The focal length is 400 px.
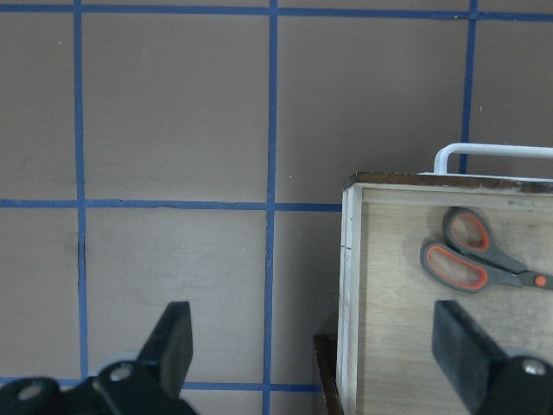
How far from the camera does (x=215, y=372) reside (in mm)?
526

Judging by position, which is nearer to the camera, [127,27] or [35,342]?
[127,27]

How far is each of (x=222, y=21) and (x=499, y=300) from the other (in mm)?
440

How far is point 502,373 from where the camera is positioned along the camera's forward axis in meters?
0.10

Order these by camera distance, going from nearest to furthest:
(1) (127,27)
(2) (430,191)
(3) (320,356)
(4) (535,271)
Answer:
(2) (430,191), (4) (535,271), (3) (320,356), (1) (127,27)

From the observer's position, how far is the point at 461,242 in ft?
1.33

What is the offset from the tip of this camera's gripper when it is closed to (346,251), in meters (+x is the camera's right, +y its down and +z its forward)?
(0.047, 0.003, 0.221)

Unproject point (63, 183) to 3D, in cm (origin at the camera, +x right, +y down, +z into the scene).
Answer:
(-27.6, -2.9, 50.7)

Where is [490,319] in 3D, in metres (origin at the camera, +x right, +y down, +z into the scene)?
(0.205, 0.112, 0.398)

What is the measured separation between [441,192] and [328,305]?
223 mm

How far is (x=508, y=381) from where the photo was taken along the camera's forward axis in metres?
0.09

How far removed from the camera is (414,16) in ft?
1.61

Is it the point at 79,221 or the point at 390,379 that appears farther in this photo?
the point at 79,221

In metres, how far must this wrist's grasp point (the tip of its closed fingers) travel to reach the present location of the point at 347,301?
0.21

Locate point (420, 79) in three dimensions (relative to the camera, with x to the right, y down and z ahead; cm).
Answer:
(16.9, -15.6, 49.7)

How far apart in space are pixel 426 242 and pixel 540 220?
4.66 inches

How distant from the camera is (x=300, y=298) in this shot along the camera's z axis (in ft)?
1.70

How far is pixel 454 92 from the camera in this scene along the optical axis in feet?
1.63

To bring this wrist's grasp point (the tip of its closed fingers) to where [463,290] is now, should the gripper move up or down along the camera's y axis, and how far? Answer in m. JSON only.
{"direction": "down", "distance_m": 0.043}

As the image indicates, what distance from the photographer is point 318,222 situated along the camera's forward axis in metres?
0.51

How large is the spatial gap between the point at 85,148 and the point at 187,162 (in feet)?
0.42

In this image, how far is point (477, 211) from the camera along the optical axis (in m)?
0.41

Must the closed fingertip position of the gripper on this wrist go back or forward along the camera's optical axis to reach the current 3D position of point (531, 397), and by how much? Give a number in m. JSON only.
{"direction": "back", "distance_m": 0.076}

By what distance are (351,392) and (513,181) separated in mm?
234

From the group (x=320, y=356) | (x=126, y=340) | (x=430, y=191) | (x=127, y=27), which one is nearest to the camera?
(x=430, y=191)

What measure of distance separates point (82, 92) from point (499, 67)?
51.5 cm

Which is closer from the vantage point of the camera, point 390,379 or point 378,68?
point 390,379
